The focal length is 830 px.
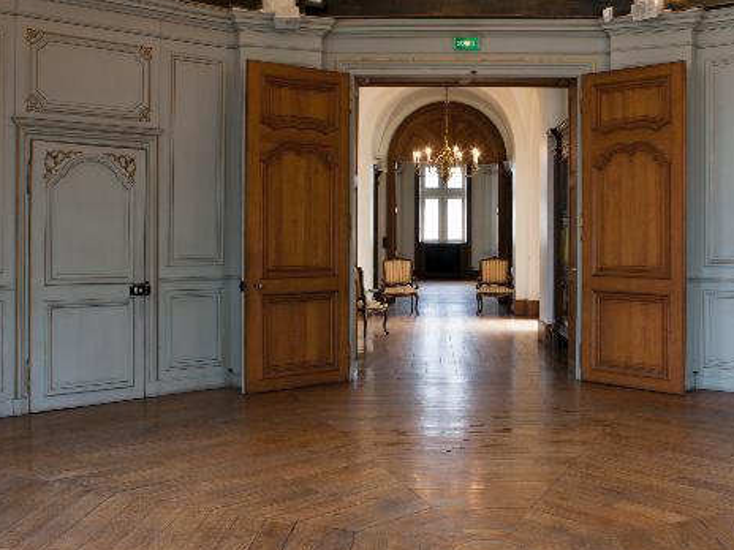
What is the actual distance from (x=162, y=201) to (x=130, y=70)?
1.20 m

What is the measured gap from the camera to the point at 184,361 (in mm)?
8009

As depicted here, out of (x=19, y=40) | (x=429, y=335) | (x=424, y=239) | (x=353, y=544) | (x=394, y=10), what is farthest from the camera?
(x=424, y=239)

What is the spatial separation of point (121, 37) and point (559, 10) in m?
4.17

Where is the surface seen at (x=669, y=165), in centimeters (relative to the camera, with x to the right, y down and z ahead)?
(278, -101, 741)

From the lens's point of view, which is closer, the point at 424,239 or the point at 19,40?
the point at 19,40

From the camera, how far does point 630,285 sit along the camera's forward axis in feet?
25.4

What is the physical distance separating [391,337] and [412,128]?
1020 centimetres

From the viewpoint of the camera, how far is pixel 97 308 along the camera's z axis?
7.50 meters

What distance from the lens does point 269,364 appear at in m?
7.84

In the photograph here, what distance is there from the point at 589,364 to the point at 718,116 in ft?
8.88

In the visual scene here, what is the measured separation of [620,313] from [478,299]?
7.78m

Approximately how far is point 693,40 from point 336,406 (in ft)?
15.8

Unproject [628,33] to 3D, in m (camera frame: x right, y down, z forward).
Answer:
(2.57, -2.37, 7.89)

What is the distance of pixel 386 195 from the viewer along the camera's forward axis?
67.3 feet

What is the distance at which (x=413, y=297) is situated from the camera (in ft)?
51.9

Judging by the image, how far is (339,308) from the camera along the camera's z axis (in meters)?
8.25

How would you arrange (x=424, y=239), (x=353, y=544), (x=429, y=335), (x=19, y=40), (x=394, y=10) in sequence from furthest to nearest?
(x=424, y=239), (x=429, y=335), (x=394, y=10), (x=19, y=40), (x=353, y=544)

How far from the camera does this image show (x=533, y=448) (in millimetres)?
5716

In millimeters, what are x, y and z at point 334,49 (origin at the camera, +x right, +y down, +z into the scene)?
(-322, -2266, 8320)

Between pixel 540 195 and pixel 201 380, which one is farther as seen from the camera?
pixel 540 195

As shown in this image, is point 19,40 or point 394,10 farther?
point 394,10

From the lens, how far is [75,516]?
4544 millimetres
